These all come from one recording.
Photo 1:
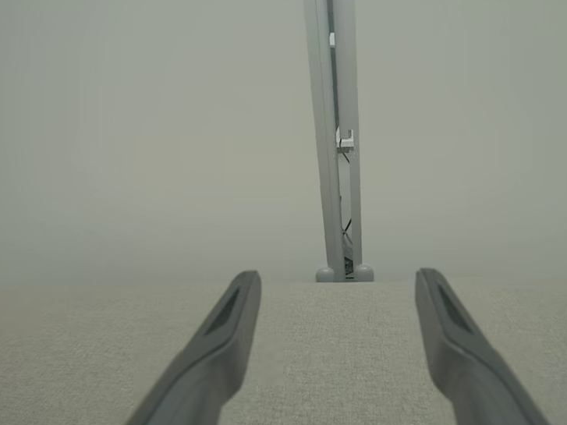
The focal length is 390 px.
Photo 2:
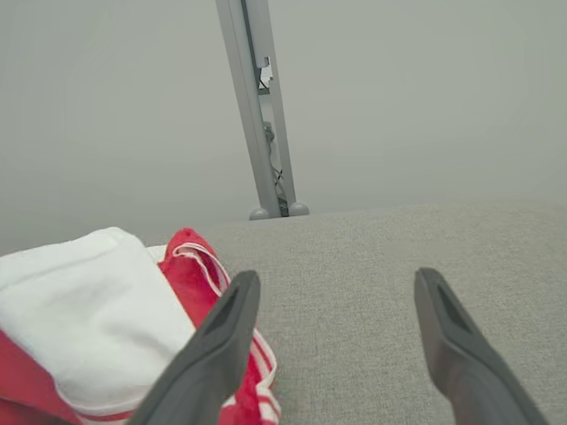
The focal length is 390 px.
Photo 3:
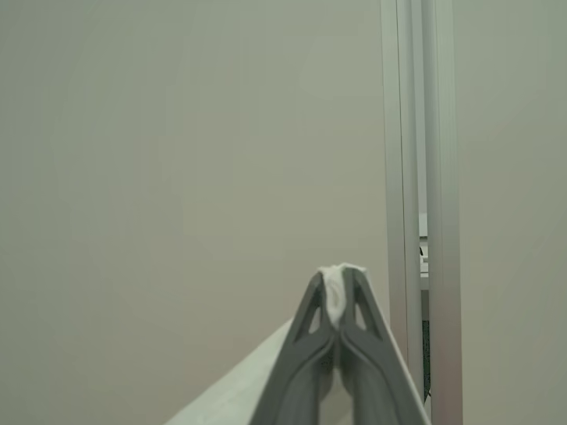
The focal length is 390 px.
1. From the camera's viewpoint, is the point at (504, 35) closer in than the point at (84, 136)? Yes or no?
Yes
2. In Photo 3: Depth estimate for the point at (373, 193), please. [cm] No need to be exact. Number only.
40
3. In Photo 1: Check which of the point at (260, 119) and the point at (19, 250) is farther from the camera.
point at (19, 250)
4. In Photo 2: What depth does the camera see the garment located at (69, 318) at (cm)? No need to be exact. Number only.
19
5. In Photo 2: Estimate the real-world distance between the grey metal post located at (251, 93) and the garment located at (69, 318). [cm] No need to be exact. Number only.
54
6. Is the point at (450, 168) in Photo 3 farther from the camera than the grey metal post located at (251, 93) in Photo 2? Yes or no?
No
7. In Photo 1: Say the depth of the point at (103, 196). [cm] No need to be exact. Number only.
79
